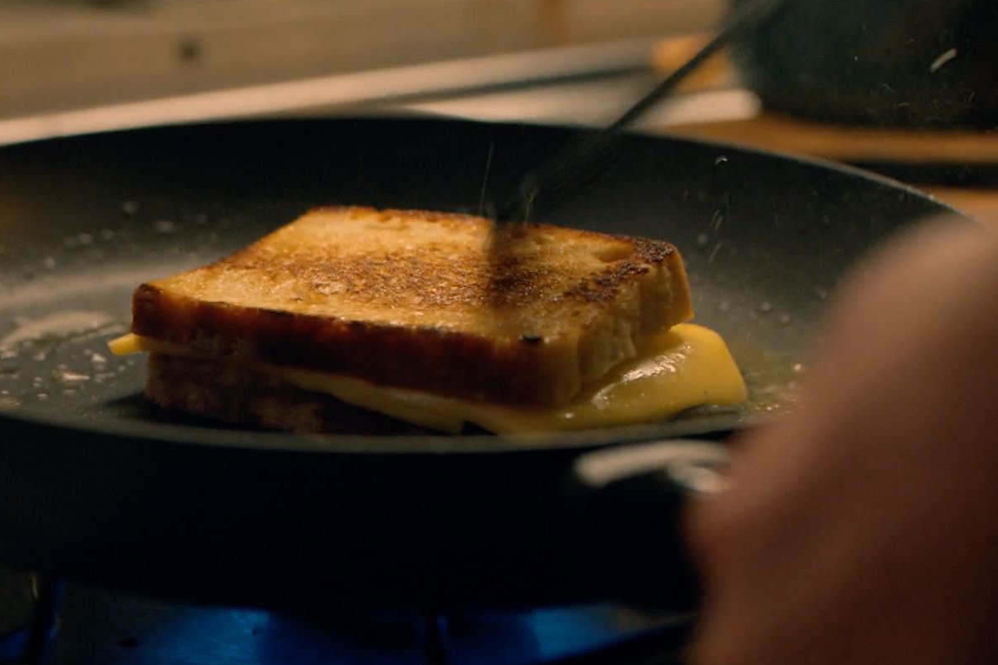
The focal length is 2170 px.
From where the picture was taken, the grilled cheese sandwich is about 19 inches away.
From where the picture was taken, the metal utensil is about 21 inches away.
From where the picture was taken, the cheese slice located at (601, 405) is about 19 inches away.
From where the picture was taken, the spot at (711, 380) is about 20 inches away.
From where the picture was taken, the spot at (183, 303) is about 20 inches away.
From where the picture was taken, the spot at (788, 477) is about 13 inches away.
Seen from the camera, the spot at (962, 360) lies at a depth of 13 inches.
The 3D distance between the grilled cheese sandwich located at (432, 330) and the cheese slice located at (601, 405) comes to 2 inches.
